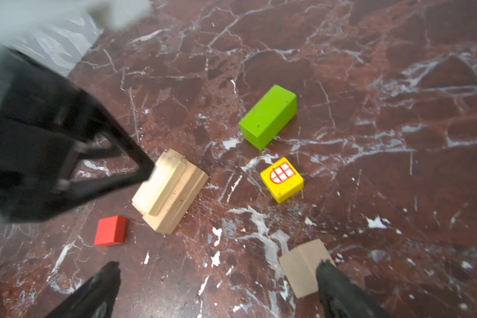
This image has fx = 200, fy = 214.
Slicing the image top to bottom at a point between the green bar and the red cube at (111, 228), would the red cube at (111, 228) be in the left or right half?
left
Imagine looking back at the camera from the far side of the scene. Would the red cube at (111, 228) be on your left or right compared to the green bar?
right
With a gradient filter shading the lower part of the frame, which of the yellow cube at (282, 179) or the red cube at (111, 228) receives heavier shading?
the red cube
If pixel rows were numbered from the bottom of the photo upward, which of the red cube at (111, 228) or the yellow cube at (282, 179) would sit on a higher-numbered row?
the yellow cube
